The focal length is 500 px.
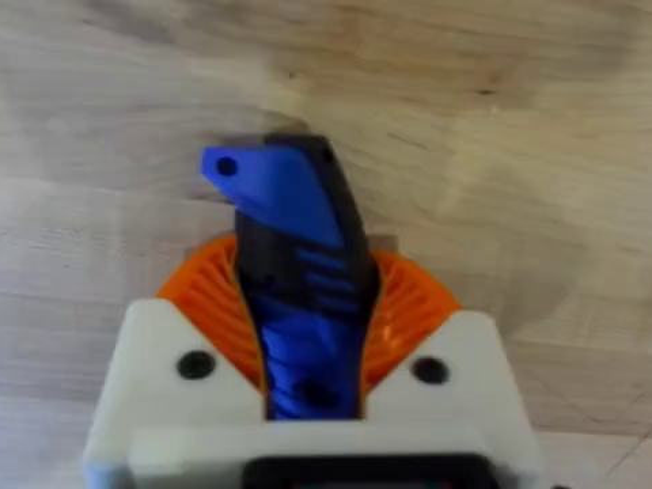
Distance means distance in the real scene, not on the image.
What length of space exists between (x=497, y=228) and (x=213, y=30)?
0.138 metres

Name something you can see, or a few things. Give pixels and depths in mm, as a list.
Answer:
- bare table (572, 163): 211 mm
- screwdriver (300, 273): 176 mm

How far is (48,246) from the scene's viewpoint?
0.606 ft

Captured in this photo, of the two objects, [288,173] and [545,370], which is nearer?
[288,173]

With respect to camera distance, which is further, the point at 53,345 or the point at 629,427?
the point at 629,427

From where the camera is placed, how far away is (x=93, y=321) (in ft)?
0.642

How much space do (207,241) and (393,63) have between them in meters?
0.099

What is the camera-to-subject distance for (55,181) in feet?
0.587

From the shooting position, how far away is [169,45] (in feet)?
0.567

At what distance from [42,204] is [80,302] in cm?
4.1

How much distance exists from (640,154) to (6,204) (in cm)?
25.4

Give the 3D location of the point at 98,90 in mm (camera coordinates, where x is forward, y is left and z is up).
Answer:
(173, 81, 55)

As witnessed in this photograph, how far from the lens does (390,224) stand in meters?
0.205

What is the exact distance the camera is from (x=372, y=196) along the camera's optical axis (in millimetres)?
201

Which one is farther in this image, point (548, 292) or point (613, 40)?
point (548, 292)

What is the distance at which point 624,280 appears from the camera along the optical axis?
0.760ft

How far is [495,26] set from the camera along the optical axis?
190 mm

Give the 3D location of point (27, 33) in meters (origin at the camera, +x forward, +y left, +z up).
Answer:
(0.164, 0.102, 0.072)
